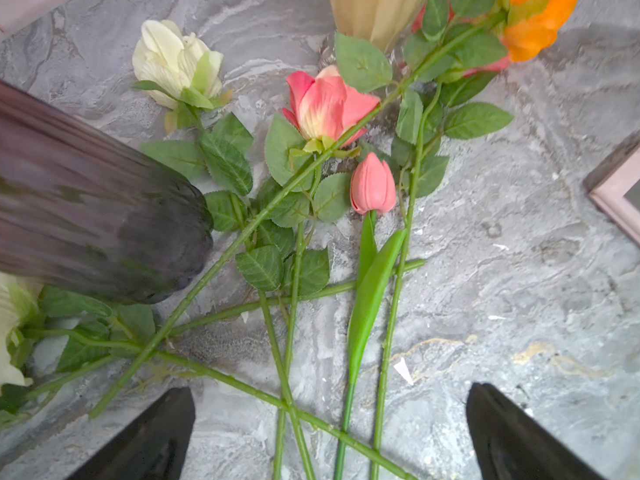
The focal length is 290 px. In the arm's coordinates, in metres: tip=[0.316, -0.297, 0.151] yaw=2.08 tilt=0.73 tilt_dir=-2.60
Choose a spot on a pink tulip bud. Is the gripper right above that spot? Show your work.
Pink tulip bud: pixel (373, 182)
Going straight down, the gripper lands at: (334, 347)
Error right in the image ~ 0.030 m
Error up in the image ~ 0.114 m
Image right, in the arm's axes = (cos(yaw), sin(yaw)) = (cos(2.08), sin(2.08)) = (-0.487, 0.873)
Image up, in the arm's axes = (-sin(yaw), cos(yaw)) = (-0.873, -0.487)
Move = error right * image right + error up * image up = 0.030 * (-0.487, 0.873) + 0.114 * (-0.873, -0.487) = (-0.114, -0.029) m
Target = tip + move = (0.316, -0.297) + (-0.114, -0.029) = (0.202, -0.326) m
Distance to move = sqrt((-0.114)**2 + (-0.029)**2) = 0.118 m
Lined up (within 0.02 m)? 0.118 >= 0.02, so no
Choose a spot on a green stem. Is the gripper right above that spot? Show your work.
Green stem: pixel (420, 140)
Going straight down, the gripper lands at: (334, 347)
Error right in the image ~ 0.073 m
Error up in the image ~ 0.155 m
Image right, in the arm's axes = (cos(yaw), sin(yaw)) = (cos(2.08), sin(2.08)) = (-0.487, 0.873)
Image up, in the arm's axes = (-sin(yaw), cos(yaw)) = (-0.873, -0.487)
Move = error right * image right + error up * image up = 0.073 * (-0.487, 0.873) + 0.155 * (-0.873, -0.487) = (-0.171, -0.012) m
Target = tip + move = (0.316, -0.297) + (-0.171, -0.012) = (0.145, -0.309) m
Distance to move = sqrt((-0.171)**2 + (-0.012)**2) = 0.171 m
Lined up (within 0.02 m)? 0.171 >= 0.02, so no
